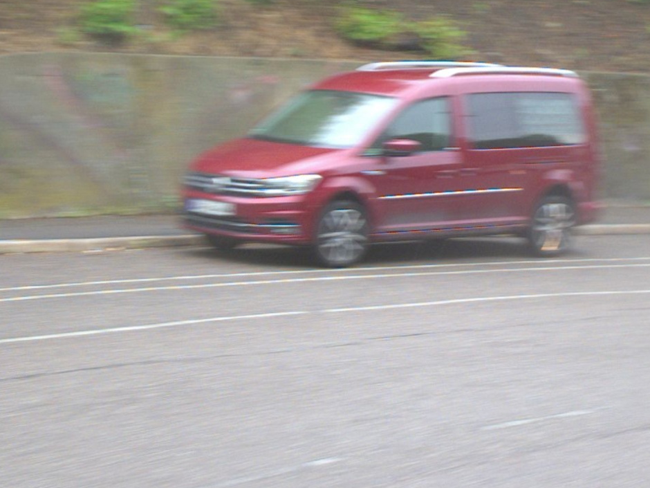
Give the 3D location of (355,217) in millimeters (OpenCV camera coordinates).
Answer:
(285, -247, 21777)

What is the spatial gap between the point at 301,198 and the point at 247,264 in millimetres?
773

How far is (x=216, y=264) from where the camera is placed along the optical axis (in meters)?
21.4

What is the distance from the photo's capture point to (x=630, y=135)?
29779mm

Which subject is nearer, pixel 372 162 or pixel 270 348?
pixel 270 348

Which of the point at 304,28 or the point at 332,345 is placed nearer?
the point at 332,345

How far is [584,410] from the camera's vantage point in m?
13.8

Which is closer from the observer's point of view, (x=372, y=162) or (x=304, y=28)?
(x=372, y=162)

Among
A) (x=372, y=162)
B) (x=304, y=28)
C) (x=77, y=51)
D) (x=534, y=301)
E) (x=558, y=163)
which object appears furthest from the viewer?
(x=304, y=28)

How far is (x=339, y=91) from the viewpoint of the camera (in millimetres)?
23230

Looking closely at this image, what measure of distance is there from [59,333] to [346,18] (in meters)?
12.9

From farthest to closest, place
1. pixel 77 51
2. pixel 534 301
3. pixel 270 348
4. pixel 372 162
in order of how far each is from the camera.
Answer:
pixel 77 51, pixel 372 162, pixel 534 301, pixel 270 348

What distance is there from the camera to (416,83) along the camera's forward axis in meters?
23.0

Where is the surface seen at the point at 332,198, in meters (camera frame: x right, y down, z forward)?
(0.07, -0.41, 21.55)

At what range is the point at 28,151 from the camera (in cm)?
2454

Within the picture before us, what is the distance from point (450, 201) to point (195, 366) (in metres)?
7.89

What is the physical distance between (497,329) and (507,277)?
3953 millimetres

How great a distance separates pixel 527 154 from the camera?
23.4 meters

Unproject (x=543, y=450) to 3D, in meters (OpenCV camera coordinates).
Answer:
(1.13, 1.05, 12.19)

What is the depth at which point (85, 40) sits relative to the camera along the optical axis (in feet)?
83.8

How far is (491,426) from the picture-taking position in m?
13.0

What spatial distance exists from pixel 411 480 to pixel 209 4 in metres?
16.3

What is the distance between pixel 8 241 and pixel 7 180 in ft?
9.99
